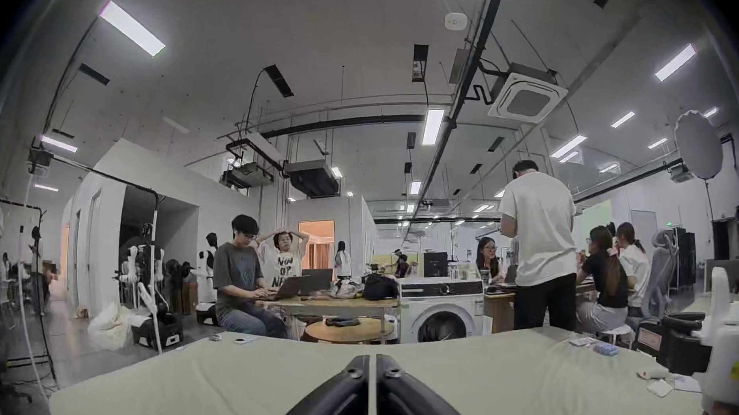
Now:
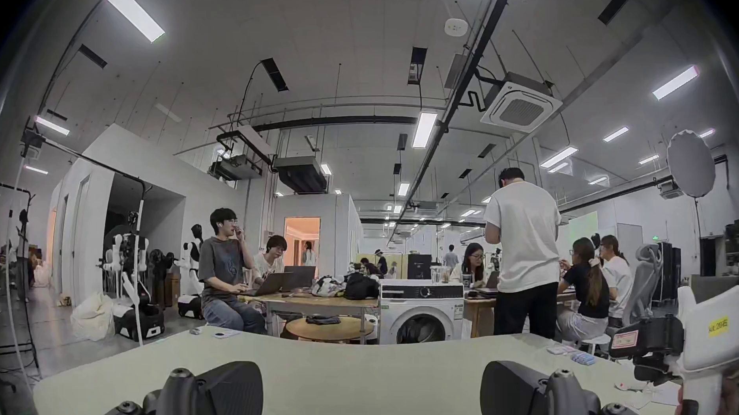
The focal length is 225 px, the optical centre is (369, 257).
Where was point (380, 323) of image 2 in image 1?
[400, 322]
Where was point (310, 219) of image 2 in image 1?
[324, 222]
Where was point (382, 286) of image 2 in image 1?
[401, 285]
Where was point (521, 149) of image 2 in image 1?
[531, 141]
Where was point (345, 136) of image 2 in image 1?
[354, 138]
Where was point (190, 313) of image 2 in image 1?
[209, 321]
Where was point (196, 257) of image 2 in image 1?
[211, 266]
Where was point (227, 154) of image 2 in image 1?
[237, 162]
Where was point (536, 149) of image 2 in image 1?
[545, 140]
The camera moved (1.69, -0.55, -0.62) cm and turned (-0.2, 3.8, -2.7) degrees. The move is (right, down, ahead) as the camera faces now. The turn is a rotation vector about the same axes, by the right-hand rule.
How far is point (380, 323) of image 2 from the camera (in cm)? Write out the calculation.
Match in image 1: (400, 322)
Lens distortion: small
With the camera's turn undone = (400, 322) rotated by (0.2, -3.8, 2.7) degrees = (382, 322)
Parallax in x = 382 - 380 = 2 px, too small to triangulate
Estimated depth ~ 148.3 cm
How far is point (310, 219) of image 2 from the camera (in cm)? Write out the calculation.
Match in image 1: (324, 222)
Lens distortion: small
With the camera's turn undone = (324, 222) rotated by (0.2, -3.8, 2.7) degrees = (310, 218)
Parallax in y = 218 - 219 = -1 px, too small to triangulate
Estimated depth ~ 648.6 cm
